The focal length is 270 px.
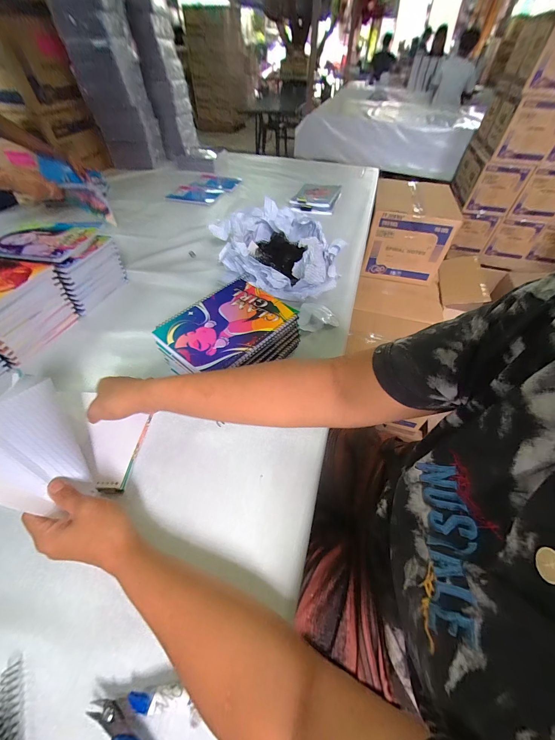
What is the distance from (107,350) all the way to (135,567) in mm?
424

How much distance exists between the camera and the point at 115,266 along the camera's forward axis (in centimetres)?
64.7

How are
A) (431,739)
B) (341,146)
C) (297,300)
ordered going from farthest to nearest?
(341,146) → (297,300) → (431,739)

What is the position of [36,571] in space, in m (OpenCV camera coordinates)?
(-0.274, 0.229, 0.305)

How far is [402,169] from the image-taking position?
2.231 meters

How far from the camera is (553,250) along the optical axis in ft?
5.907

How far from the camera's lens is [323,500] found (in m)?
0.535

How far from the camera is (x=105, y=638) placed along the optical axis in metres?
0.268

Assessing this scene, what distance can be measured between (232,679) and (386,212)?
1.325m

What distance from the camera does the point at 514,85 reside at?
157.5cm

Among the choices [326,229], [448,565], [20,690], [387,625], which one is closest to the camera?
[448,565]

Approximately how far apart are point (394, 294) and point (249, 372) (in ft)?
3.864

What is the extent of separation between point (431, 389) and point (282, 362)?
0.465 ft

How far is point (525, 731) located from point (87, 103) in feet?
5.892

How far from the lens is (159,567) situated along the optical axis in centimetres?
26.9

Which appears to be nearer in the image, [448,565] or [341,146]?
[448,565]

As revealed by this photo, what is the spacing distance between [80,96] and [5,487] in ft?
4.958

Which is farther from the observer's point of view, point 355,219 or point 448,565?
point 355,219

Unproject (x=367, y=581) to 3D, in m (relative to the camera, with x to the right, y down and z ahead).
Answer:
(0.123, 0.289, 0.366)

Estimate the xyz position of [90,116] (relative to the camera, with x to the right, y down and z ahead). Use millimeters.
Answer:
(-772, -1046, 1106)

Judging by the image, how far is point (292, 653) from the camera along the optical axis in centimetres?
22.4

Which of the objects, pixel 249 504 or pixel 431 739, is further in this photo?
pixel 249 504

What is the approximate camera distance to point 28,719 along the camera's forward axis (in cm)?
23.4
